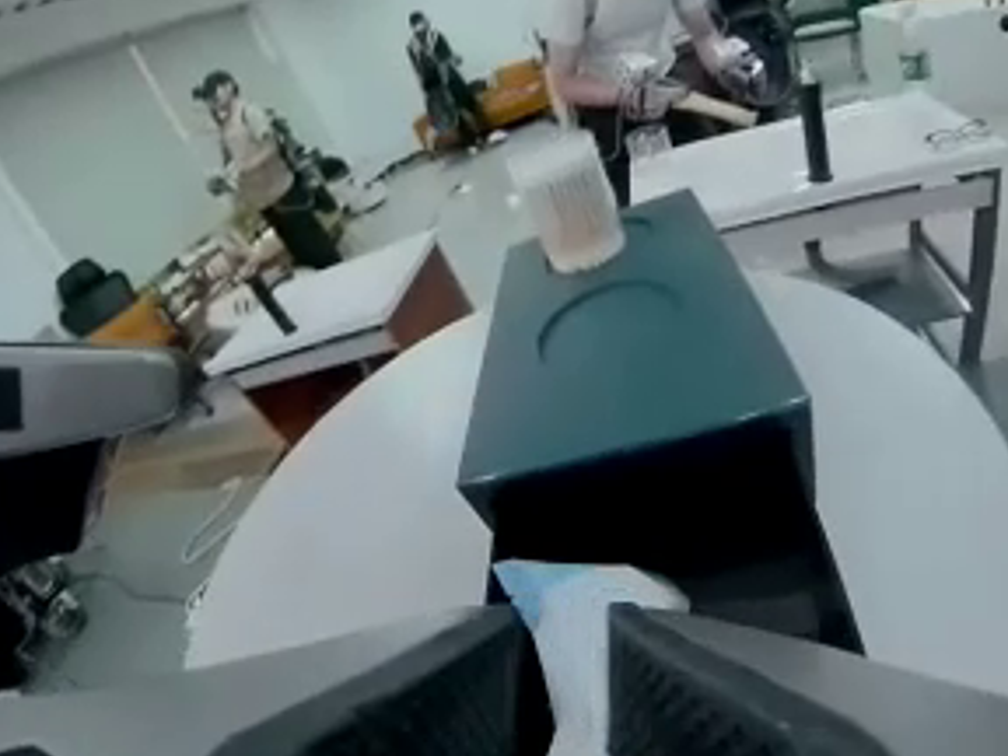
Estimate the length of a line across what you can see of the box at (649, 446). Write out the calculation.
Actual size ≈ 14.7 cm
Endpoints: (464, 486), (809, 412)
Size in pixels = √((809 − 464)² + (486 − 412)²) = 353 px
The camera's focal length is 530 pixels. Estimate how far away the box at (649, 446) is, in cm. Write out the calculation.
Distance from the camera = focal length × actual size ÷ size in pixels = 530 × 14.7 ÷ 353 = 22.1 cm
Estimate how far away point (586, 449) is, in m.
0.220
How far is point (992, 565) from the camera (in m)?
0.174
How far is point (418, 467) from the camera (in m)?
0.372
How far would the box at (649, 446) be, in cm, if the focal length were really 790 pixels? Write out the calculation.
Distance from the camera = focal length × actual size ÷ size in pixels = 790 × 14.7 ÷ 353 = 32.9 cm
